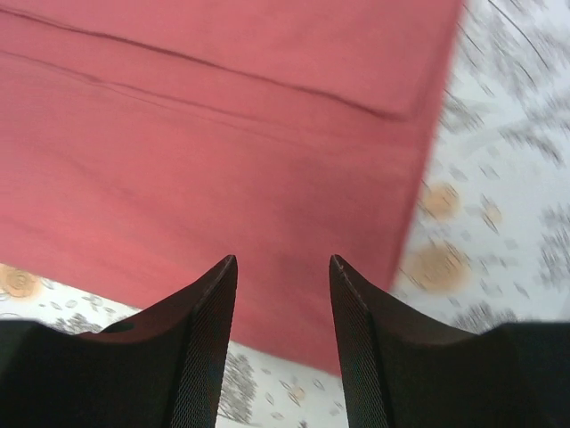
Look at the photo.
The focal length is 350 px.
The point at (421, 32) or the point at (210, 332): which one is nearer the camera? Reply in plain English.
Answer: Of the point at (421, 32) and the point at (210, 332), the lower depth value goes to the point at (210, 332).
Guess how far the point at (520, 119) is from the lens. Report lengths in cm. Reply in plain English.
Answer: Relative to the camera, the point at (520, 119) sits at a depth of 19.3 cm.
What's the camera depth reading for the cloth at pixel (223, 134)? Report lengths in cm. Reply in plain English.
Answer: The cloth at pixel (223, 134) lies at roughly 21.5 cm from the camera.
